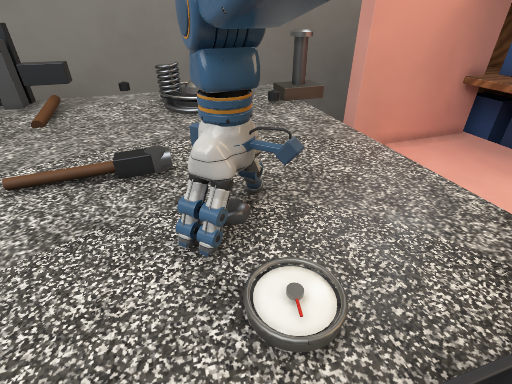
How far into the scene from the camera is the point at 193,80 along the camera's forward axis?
0.965ft

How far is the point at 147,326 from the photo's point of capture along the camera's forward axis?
0.251 metres

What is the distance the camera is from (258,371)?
0.219 meters

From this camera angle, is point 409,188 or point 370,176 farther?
point 370,176

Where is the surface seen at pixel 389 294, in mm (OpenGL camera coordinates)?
(129, -99, -279)

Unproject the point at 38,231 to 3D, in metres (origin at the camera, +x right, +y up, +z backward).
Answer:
(-0.274, -0.050, -0.364)

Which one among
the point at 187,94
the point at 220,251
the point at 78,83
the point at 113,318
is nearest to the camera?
the point at 113,318

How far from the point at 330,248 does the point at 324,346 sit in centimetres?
12.0

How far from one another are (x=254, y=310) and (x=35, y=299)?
0.691 feet

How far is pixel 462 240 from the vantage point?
0.346 m

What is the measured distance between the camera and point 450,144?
974 millimetres

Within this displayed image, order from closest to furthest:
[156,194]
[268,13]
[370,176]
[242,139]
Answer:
[268,13], [242,139], [156,194], [370,176]

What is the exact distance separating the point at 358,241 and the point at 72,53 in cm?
139.9

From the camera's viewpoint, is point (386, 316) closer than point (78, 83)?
Yes

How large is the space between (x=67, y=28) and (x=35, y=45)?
0.145m

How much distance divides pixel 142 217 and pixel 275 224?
0.179 meters

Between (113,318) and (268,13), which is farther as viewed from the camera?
(113,318)

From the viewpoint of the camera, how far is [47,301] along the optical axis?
274mm

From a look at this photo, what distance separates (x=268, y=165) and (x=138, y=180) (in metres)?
0.224

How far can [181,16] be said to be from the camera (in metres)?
0.253

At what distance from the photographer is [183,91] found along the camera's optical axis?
92.2 cm

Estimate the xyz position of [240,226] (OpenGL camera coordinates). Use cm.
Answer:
(-2.0, -4.4, -37.1)

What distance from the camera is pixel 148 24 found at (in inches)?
48.85
